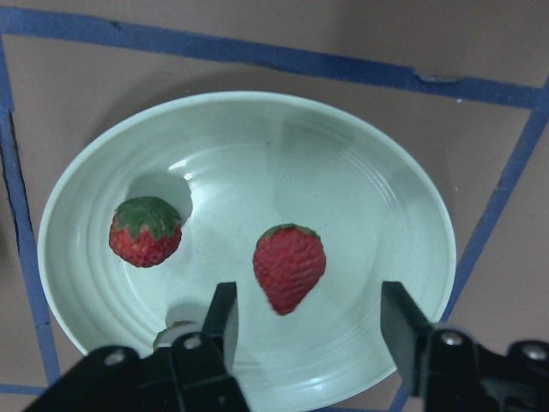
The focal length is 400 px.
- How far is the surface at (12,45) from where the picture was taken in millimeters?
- 159 mm
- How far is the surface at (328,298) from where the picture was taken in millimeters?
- 224 mm
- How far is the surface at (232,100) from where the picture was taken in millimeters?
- 148 mm
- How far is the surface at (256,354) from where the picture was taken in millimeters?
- 243 mm
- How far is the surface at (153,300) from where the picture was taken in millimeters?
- 220 mm
